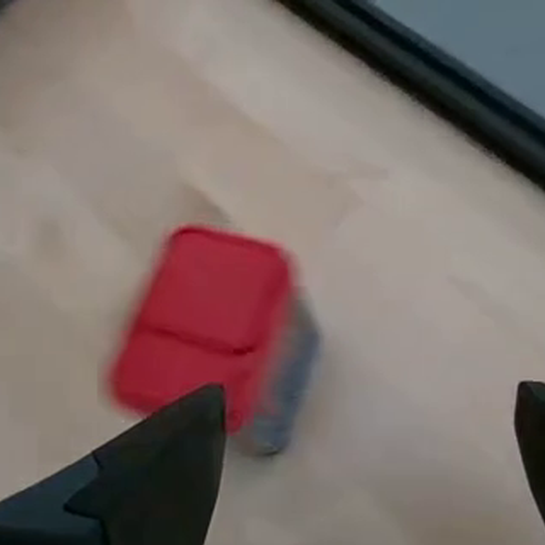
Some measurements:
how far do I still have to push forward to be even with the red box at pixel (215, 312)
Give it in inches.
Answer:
2.5 in
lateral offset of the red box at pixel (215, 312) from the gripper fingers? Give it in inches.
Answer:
1.6 in left
